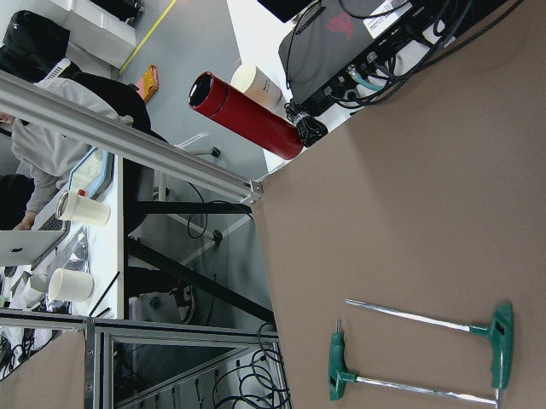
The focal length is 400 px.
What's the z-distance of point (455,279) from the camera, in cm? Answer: About 43.1 cm.
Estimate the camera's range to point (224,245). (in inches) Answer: About 77.7 in.
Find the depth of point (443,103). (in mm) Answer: About 500 mm.
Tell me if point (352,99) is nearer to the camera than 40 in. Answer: Yes.
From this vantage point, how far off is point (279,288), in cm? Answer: About 59.9 cm.
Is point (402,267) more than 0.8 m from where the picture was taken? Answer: No.
